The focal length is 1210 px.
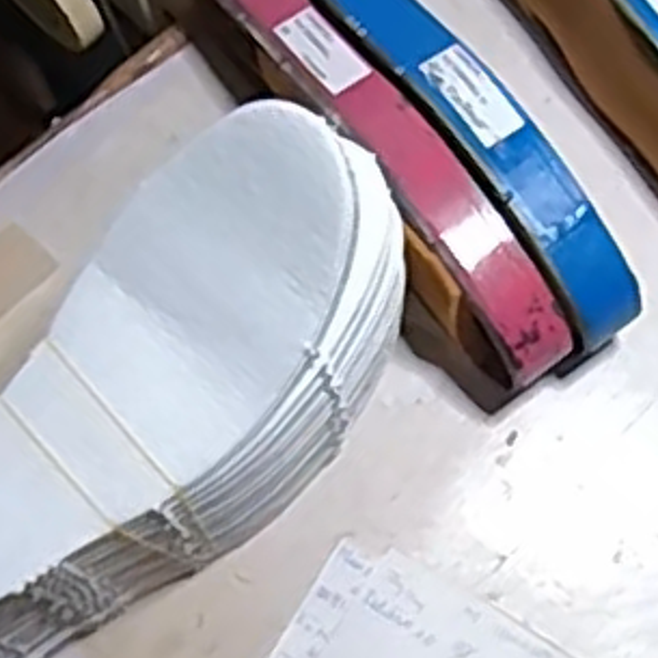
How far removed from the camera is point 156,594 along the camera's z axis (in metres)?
0.54

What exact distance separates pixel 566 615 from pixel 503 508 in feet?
0.18

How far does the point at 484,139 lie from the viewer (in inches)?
19.91

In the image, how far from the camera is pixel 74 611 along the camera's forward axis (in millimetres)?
493

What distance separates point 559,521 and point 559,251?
0.13 meters

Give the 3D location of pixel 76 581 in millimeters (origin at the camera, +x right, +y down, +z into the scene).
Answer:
(-93, 95, 461)

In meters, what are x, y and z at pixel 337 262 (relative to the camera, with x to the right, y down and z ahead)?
(0.003, -0.023, 0.417)

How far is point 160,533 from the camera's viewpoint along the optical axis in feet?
1.51

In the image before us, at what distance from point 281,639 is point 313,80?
0.24 m

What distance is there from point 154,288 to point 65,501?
3.21 inches

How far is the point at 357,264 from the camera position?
0.43m

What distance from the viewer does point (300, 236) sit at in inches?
16.57

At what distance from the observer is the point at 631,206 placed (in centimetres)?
58.6

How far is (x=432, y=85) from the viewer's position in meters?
0.52

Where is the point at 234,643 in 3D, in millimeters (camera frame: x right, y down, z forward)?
(-41, 139, 533)

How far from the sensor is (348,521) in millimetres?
546

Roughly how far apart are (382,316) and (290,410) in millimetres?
55

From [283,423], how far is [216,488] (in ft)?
0.12
